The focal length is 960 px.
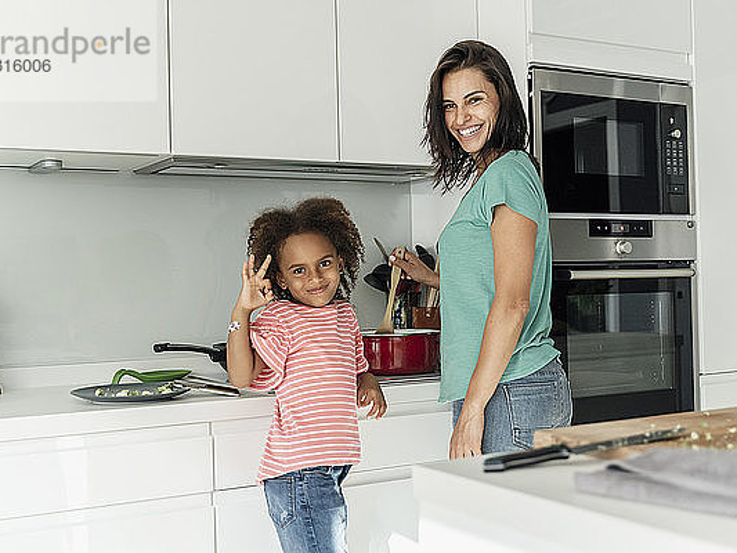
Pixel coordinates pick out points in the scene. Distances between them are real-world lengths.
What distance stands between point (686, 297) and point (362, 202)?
3.11 feet

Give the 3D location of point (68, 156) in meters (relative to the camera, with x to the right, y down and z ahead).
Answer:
(-0.69, -0.28, 2.22)

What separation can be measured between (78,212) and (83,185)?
7 cm

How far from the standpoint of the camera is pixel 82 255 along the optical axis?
2.46 metres

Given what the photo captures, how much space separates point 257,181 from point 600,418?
1115mm

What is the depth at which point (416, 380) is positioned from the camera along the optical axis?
90.9 inches

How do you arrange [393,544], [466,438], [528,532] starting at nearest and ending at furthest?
[528,532], [466,438], [393,544]

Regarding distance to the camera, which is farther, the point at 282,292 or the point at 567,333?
the point at 567,333

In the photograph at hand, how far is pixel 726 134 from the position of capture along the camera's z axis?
2732mm

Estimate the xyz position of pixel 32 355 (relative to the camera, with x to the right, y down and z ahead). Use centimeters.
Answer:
(-84, 20, 241)

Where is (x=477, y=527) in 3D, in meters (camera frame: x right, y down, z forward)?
(0.11, 0.24, 0.94)

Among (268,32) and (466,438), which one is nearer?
(466,438)

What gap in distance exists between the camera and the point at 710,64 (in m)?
2.72

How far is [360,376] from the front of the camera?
7.04ft

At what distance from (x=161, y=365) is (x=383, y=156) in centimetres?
80

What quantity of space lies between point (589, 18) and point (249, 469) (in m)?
1.42

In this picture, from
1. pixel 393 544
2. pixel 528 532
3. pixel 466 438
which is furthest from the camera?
pixel 393 544

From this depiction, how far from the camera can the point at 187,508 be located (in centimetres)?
201

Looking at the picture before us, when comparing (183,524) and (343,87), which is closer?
(183,524)

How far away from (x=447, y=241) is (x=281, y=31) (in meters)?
0.76

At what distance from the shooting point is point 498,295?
180cm

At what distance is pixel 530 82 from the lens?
2.40 m

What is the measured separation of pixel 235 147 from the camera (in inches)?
90.1
